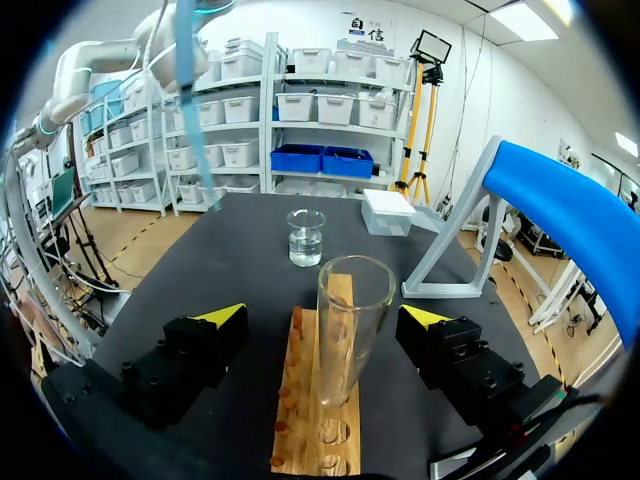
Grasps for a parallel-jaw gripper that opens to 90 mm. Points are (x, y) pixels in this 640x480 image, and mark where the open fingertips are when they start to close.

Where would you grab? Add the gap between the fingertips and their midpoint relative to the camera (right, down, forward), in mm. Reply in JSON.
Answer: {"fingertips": [[281, 233], [329, 233]], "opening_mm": 84, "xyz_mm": [-32, 0, 365]}

